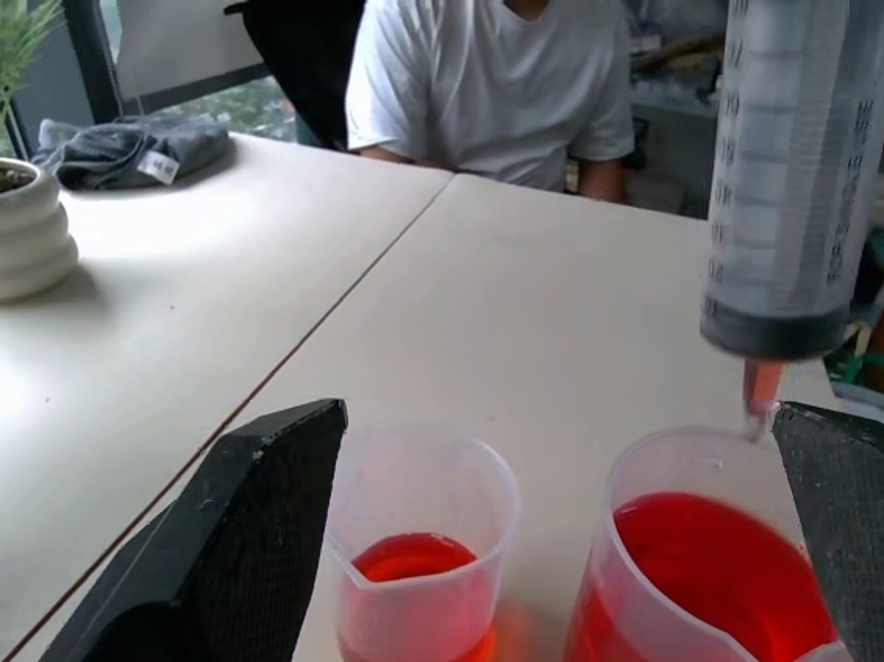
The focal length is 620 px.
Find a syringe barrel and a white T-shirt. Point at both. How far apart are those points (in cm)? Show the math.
Syringe barrel: at (809, 63), depth ≈ 13.9 cm
White T-shirt: at (466, 86), depth ≈ 94.4 cm
Offset in the image plane ≈ 39.6 cm
Depth offset = 94.4 - 13.9 = 80.5 cm
Straight-line distance = sqrt(offset in the image plane^2 + depth offset^2) = sqrt(39.6^2 + 80.5^2) = 89.7 cm
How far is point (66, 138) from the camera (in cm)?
59.9
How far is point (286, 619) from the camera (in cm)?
7.6
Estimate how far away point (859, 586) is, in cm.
7.8
